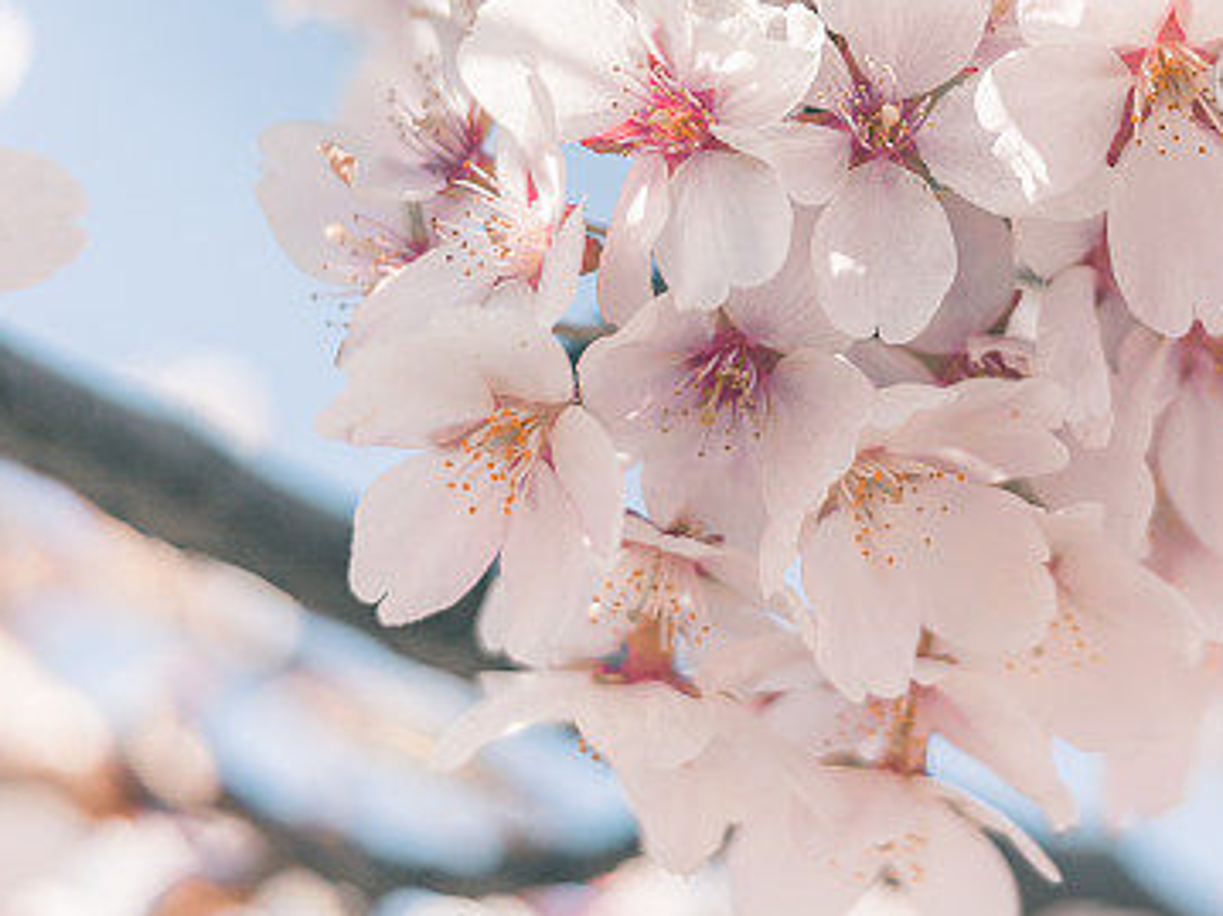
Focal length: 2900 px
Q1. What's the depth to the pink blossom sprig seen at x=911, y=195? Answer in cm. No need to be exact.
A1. 24cm

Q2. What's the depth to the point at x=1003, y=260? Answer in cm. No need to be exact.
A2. 25cm

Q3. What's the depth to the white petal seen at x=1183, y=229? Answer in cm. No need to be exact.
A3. 24cm

